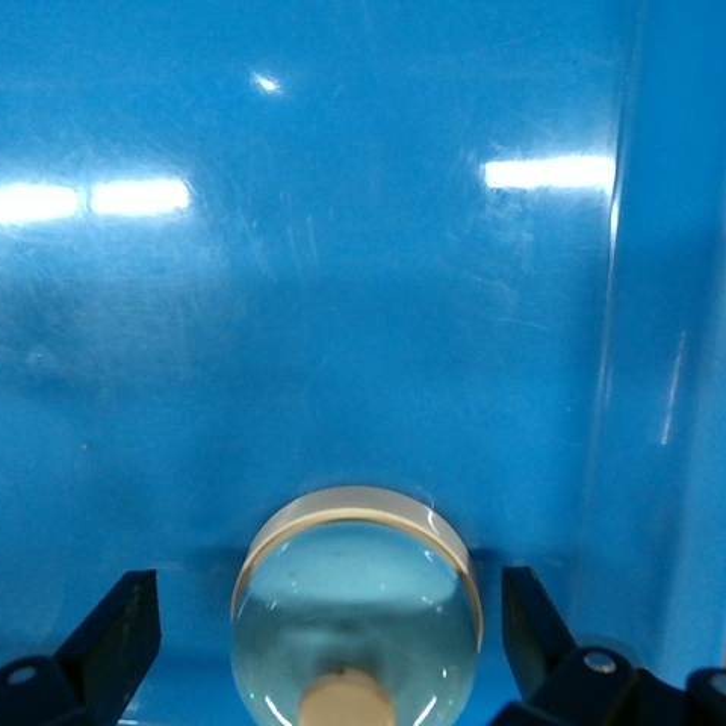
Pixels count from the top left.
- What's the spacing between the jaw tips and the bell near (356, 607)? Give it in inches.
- 1.6 in.
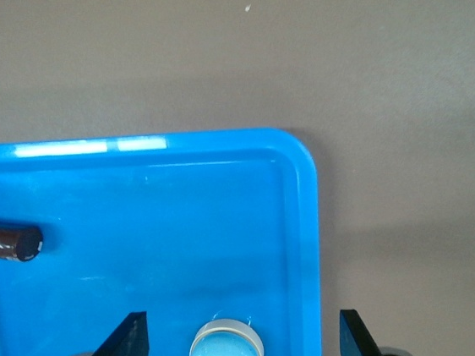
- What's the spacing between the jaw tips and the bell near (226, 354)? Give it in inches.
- 4.5 in.
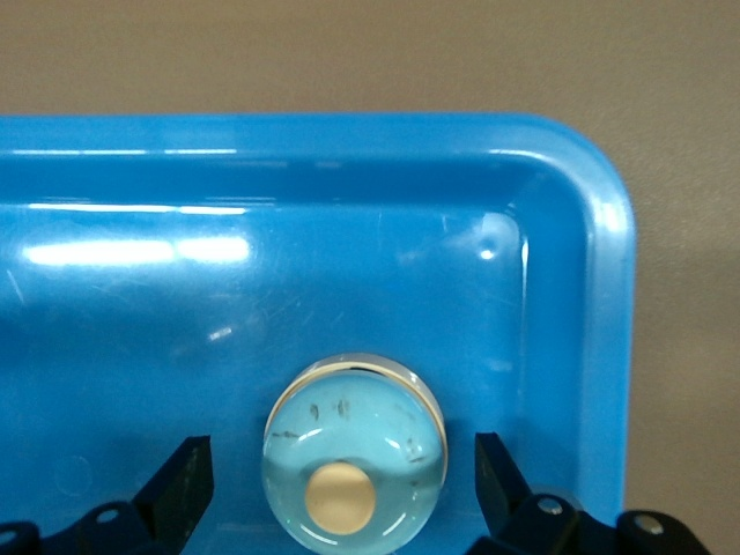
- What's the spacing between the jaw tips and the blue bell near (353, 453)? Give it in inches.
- 1.5 in.
